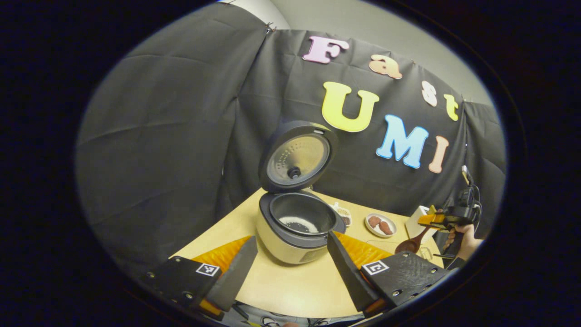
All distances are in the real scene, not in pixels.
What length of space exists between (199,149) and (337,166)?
85.0 centimetres

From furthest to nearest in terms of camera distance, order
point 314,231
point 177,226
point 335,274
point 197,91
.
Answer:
point 177,226 → point 197,91 → point 314,231 → point 335,274

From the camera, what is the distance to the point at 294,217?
0.537m

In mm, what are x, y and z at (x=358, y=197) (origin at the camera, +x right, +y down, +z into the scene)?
(455, 228, 905)

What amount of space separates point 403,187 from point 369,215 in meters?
0.402

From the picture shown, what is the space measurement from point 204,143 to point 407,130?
130.3 cm

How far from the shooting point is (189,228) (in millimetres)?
720

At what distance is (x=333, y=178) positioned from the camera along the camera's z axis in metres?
0.910

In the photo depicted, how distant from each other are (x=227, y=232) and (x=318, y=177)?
419mm

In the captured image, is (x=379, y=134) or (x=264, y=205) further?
(x=379, y=134)

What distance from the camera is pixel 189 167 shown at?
677 millimetres

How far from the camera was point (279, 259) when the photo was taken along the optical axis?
342 mm

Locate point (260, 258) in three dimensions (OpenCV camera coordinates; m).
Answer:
(-0.102, 0.327, 0.375)

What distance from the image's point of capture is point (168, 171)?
0.550 meters

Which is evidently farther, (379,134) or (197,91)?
(379,134)

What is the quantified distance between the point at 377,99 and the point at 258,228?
102.5 centimetres

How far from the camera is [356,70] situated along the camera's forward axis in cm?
69.8

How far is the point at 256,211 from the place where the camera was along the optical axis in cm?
61.5

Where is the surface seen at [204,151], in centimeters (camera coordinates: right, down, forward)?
(-52.4, -11.2, 74.8)

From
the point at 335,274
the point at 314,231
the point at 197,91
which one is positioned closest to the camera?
the point at 335,274

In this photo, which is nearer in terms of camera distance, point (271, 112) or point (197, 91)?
point (197, 91)

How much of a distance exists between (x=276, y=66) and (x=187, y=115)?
692mm

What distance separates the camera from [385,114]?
743 mm
